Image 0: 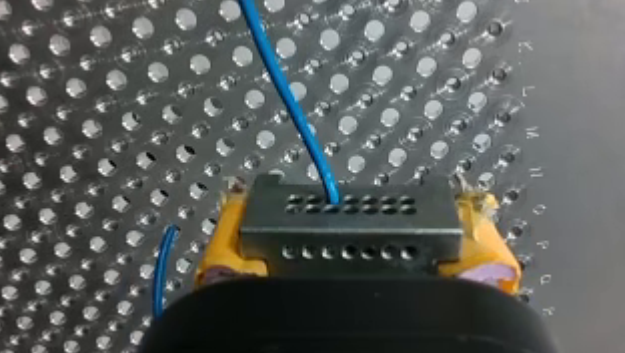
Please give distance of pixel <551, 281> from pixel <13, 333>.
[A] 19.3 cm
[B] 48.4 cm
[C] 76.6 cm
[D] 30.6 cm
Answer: D
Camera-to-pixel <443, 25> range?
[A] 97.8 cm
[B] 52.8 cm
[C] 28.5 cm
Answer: C
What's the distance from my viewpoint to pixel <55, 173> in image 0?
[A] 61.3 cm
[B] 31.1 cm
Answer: B
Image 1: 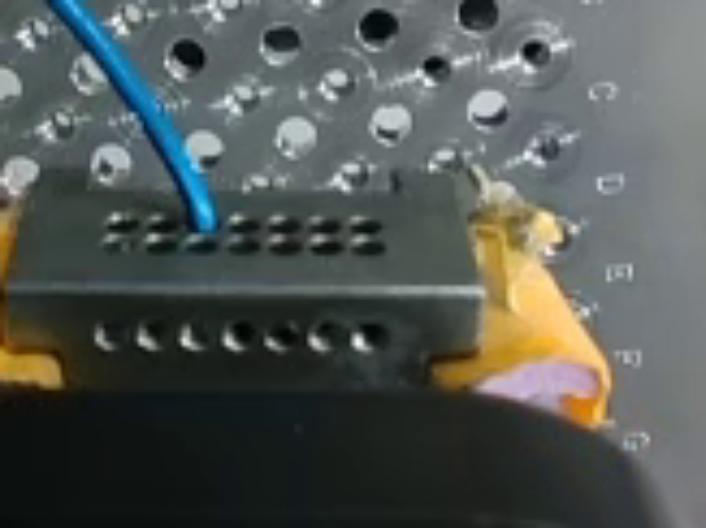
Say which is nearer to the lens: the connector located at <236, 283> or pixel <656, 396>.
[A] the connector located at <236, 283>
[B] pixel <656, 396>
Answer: A
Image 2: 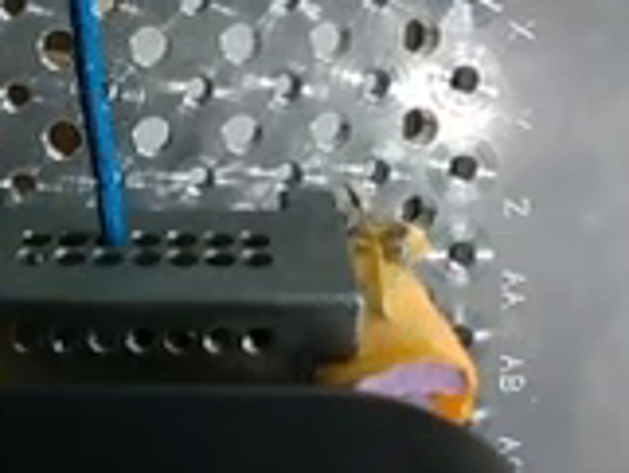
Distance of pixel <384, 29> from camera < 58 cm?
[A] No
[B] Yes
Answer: B
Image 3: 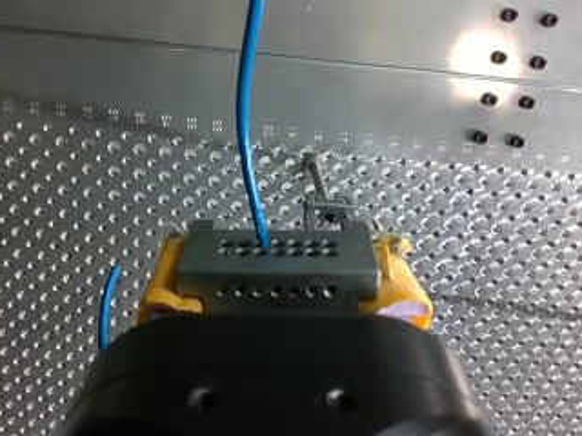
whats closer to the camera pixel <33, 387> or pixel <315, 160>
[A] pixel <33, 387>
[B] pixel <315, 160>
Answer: B
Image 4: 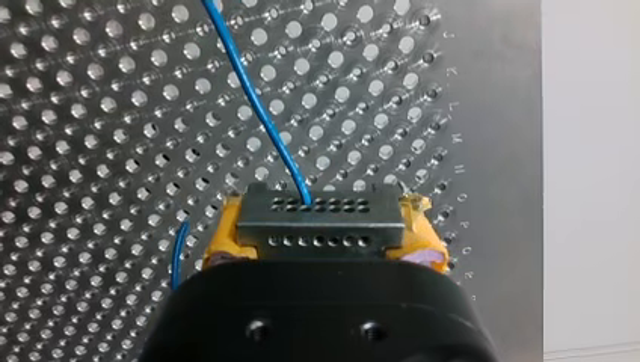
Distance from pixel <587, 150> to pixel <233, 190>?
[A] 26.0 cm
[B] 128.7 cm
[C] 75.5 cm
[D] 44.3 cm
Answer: A
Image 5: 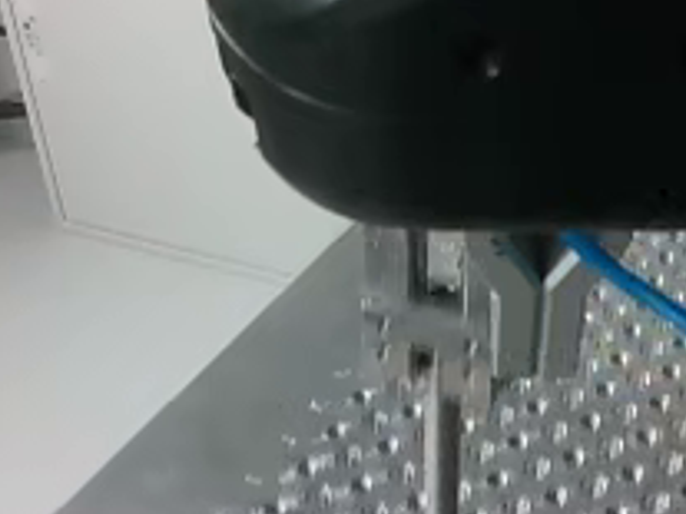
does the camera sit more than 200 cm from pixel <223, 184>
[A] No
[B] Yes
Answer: A
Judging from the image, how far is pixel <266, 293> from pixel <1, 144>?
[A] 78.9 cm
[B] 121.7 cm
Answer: A
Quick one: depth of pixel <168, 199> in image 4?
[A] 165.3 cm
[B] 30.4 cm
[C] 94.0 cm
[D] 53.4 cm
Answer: B
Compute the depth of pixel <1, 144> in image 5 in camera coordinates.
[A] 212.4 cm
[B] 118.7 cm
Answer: A
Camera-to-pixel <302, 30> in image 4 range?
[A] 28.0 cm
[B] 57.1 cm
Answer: A
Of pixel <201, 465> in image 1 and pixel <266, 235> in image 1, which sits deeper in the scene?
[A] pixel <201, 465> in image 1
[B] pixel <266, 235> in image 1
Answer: B
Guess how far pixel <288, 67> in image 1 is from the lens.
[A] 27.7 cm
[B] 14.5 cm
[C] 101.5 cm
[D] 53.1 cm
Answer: A
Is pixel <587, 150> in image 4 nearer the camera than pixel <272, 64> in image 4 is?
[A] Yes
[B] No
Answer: B
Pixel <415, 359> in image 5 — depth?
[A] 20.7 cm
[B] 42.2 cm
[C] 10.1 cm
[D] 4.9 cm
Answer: A
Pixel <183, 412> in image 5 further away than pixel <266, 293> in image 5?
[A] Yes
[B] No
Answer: B
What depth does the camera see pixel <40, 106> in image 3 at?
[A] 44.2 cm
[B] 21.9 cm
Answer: A
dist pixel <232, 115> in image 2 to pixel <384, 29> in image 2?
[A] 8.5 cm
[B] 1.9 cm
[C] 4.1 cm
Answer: C
